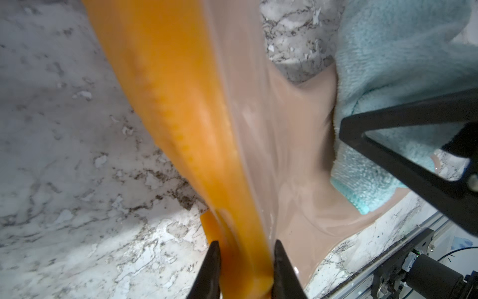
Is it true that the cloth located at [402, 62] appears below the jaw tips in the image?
no
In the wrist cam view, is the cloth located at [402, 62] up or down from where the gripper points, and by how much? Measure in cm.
8.8 centimeters up
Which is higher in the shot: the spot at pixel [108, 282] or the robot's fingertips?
the robot's fingertips
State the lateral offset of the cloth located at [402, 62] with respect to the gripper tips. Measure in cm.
10.2 centimeters to the right
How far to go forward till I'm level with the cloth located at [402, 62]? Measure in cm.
about 5.6 centimeters
